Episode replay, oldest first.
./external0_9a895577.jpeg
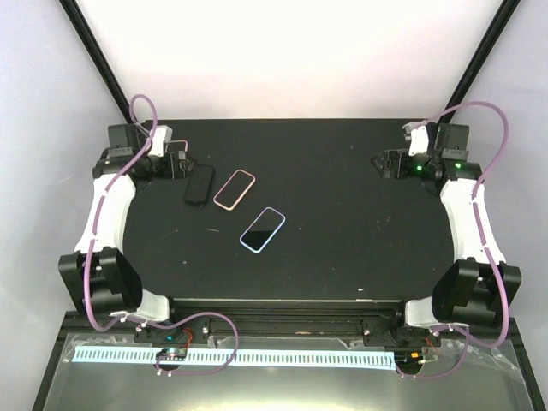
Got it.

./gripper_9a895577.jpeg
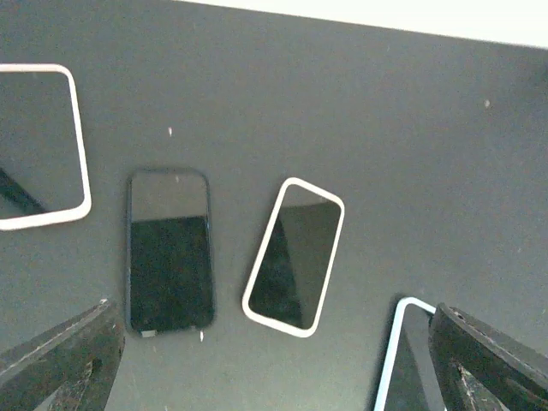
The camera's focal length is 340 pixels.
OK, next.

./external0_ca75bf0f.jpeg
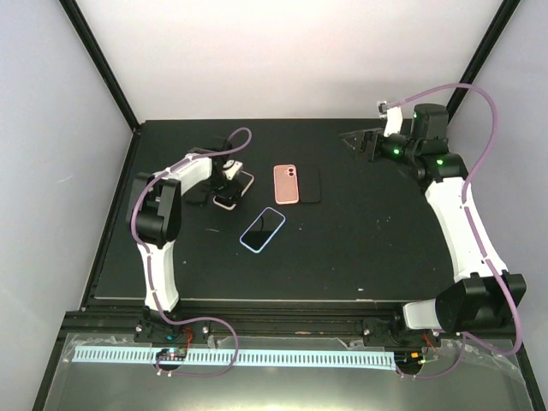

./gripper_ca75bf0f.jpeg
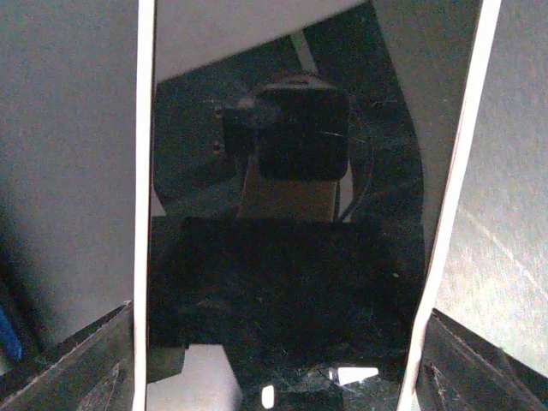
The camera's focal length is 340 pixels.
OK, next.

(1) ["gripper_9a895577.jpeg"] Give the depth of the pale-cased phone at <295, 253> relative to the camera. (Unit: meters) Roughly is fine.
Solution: 0.34 m
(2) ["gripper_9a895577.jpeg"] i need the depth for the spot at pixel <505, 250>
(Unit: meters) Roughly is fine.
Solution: 0.46 m
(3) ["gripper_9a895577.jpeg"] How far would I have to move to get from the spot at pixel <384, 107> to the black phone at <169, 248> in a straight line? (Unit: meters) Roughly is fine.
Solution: 0.35 m
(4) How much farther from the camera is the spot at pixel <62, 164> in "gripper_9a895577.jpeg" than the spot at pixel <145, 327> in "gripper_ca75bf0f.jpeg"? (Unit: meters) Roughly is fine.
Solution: 0.22 m
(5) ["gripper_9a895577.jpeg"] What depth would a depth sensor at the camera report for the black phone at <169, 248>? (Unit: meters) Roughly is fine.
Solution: 0.30 m
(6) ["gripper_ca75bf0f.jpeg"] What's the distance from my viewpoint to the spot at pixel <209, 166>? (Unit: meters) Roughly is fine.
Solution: 0.08 m
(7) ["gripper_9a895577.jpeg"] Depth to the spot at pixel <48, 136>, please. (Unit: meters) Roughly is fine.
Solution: 0.31 m
